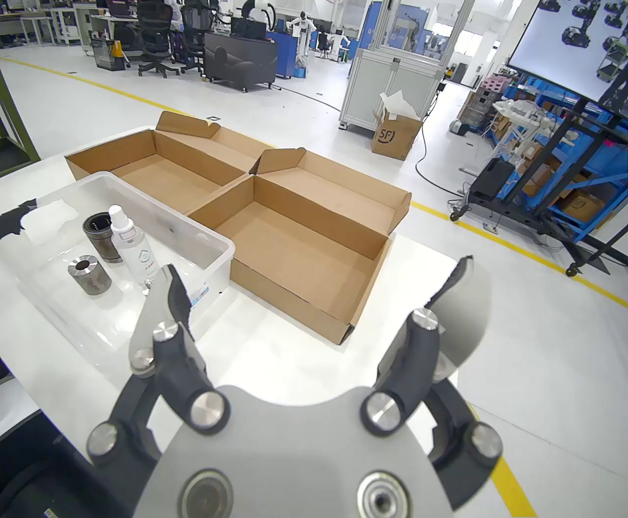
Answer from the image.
[request] Scanning the photo from its left edge to its right, does the centre come after or before the bottle near (129,240)?
a: after
b: before
[reply] a
[request] Suppose the image is cut in two down the middle and only the right piece is saved. Is the smaller silver cylinder near (86,270) in the saved piece?
a: no
b: yes
[reply] a
